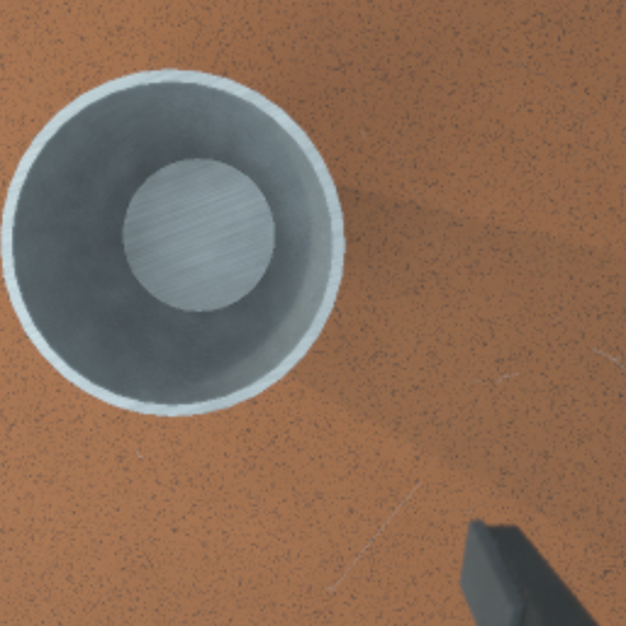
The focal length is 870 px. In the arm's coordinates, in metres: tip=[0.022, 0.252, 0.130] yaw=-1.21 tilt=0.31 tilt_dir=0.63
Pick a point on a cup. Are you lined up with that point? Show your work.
Cup: at (171, 242)
Going straight down, the gripper lands at: (221, 399)
Offset right in the picture: about -0.024 m
Offset up in the picture: about 0.039 m
Picture right, in the arm's axes = (cos(yaw), sin(yaw)) = (cos(-1.21), sin(-1.21)) = (0.353, -0.936)
Picture up, in the arm's axes = (-sin(yaw), cos(yaw)) = (0.936, 0.353)
Move = offset right * picture right + offset up * picture up = -0.024 * (0.353, -0.936) + 0.039 * (0.936, 0.353) = (0.028, 0.036) m
New position = tip + move = (0.022, 0.252) + (0.028, 0.036) = (0.050, 0.288) m
Length of the move = sqrt(0.028^2 + 0.036^2) = 0.046 m
Lined up (within 0.02 m)? 0.046 >= 0.02, so no
